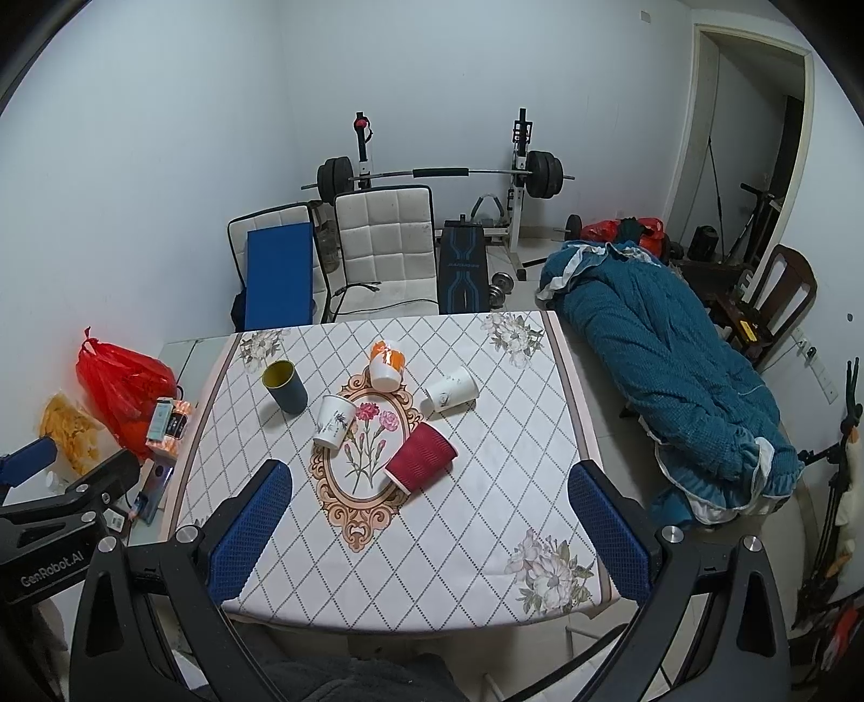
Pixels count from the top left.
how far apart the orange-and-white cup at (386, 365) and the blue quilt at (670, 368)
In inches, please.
45
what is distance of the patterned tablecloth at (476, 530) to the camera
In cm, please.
50
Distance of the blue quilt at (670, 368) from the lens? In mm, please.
1081
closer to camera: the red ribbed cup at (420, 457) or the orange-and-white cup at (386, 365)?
red ribbed cup
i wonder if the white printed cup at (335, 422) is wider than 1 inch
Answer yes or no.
Yes.
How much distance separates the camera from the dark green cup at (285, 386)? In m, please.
0.59
